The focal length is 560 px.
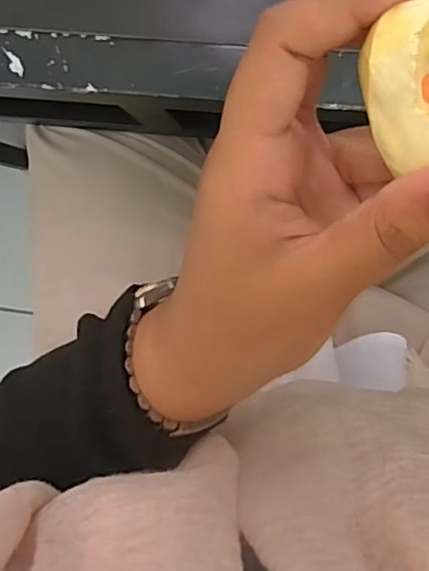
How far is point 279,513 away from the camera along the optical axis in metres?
0.20

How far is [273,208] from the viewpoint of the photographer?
0.485 ft

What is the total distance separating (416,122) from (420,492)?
0.13m

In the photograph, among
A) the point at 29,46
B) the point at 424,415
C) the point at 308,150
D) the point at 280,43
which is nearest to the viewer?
the point at 280,43

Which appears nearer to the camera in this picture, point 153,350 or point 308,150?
point 308,150

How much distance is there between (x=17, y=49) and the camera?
0.30 meters

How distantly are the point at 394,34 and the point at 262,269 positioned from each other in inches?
2.68

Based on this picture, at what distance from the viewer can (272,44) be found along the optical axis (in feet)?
0.42

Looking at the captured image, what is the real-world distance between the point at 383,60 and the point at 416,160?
25mm

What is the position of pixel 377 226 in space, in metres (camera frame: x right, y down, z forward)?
(0.040, -0.015, 0.133)

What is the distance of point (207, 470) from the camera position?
0.20 metres

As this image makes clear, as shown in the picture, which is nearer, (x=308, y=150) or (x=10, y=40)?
(x=308, y=150)

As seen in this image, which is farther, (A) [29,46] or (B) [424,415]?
(A) [29,46]

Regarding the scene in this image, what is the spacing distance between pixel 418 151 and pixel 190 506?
128mm

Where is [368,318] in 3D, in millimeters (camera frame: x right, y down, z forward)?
(119, 23, 433)

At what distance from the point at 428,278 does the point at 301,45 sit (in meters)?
0.35

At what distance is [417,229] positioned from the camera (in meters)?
0.13

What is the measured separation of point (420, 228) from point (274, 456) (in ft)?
0.44

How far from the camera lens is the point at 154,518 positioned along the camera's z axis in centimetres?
18.1

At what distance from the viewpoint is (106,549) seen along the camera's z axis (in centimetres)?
17.7

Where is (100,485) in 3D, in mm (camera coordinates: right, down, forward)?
(-36, 63, 196)

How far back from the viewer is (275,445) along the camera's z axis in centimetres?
23.8

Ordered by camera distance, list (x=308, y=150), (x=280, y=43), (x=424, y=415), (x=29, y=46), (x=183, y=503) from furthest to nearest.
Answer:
1. (x=29, y=46)
2. (x=424, y=415)
3. (x=183, y=503)
4. (x=308, y=150)
5. (x=280, y=43)
